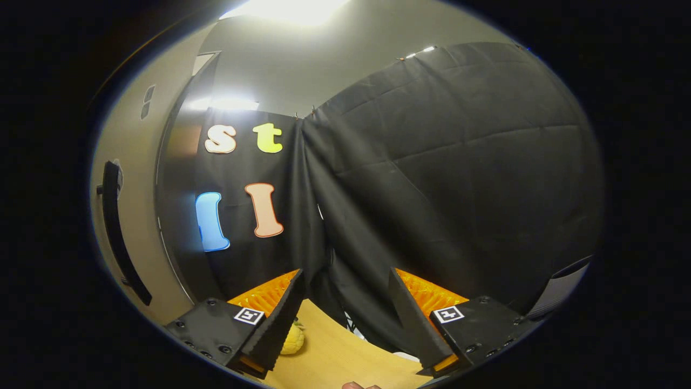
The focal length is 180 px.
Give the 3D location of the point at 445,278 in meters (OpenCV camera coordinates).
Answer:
(0.372, 0.342, 0.506)

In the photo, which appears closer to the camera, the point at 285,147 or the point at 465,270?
the point at 465,270

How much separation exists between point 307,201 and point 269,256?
43.0 centimetres

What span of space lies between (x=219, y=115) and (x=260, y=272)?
1.040 m

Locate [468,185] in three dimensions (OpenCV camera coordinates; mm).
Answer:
(406, -49, 466)

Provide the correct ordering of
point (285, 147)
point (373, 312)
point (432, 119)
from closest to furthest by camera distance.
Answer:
point (432, 119), point (373, 312), point (285, 147)

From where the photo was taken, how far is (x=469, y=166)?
1.507 feet

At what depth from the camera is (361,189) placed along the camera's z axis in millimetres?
776

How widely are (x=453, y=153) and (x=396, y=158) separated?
0.773 feet

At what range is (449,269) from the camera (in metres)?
0.500

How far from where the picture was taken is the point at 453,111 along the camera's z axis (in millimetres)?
467

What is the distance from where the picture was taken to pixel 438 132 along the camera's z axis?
524 mm

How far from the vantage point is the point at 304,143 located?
115.1 cm

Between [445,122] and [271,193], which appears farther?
[271,193]

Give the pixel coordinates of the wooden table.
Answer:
(334,362)

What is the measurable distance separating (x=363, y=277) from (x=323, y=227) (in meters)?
0.406

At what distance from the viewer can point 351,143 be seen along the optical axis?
0.817 metres

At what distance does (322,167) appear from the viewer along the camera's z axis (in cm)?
100.6
